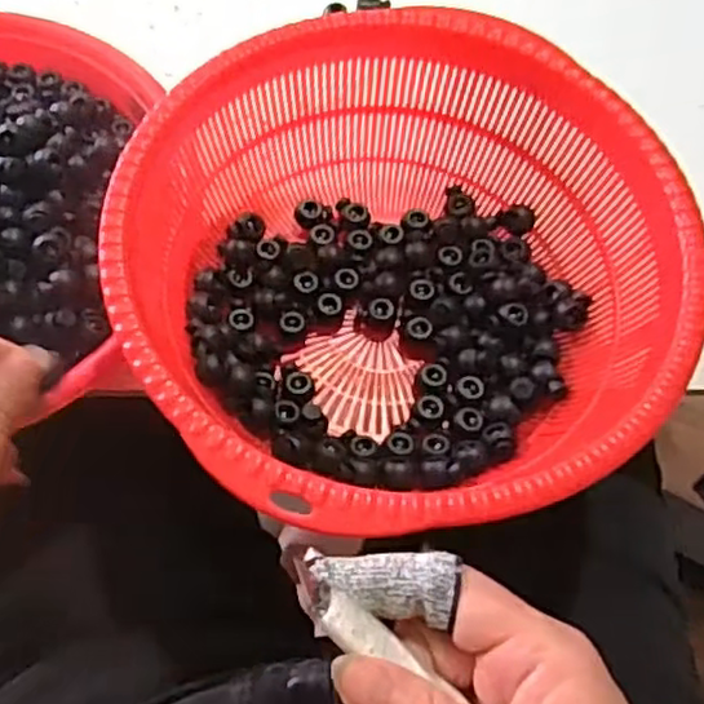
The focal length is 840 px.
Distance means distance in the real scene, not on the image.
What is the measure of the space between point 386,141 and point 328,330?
104mm

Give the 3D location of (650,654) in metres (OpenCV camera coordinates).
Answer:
(0.152, 0.155, 0.446)

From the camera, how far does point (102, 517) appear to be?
409 mm

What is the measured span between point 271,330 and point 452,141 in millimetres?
137

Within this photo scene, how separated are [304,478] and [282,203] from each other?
0.18m

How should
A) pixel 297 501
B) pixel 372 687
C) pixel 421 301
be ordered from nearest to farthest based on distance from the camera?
pixel 372 687 → pixel 297 501 → pixel 421 301

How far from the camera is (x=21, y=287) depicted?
0.38 meters

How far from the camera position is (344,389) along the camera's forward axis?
0.39 meters

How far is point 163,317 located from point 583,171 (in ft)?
0.67

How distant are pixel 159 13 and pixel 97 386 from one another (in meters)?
0.26

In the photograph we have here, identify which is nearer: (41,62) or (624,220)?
(624,220)

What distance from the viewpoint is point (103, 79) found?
1.464 feet

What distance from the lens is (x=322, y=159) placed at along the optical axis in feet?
1.39

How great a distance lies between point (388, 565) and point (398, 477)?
0.308ft

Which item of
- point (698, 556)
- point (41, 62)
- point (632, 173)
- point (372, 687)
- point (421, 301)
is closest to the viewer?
point (372, 687)

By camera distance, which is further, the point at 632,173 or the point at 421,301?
the point at 421,301

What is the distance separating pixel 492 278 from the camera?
1.313 feet

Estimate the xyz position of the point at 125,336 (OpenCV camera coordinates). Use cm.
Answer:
(-8.5, -0.6, 30.9)

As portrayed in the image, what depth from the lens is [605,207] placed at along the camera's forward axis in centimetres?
39.3

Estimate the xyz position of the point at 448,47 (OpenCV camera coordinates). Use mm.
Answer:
(42, -137, 383)

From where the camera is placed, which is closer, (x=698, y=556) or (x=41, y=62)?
(x=41, y=62)

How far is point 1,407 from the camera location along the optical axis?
10.85 inches

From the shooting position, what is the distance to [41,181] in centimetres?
39.7
